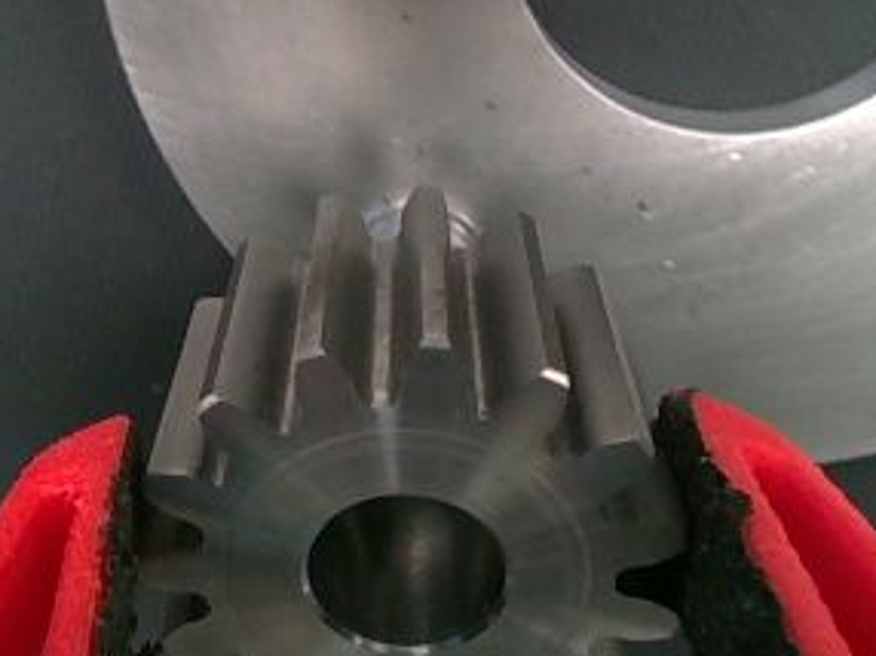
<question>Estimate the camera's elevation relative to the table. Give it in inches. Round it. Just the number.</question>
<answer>5</answer>
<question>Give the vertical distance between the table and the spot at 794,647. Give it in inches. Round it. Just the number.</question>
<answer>3</answer>
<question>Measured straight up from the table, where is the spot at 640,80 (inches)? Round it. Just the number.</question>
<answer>0</answer>
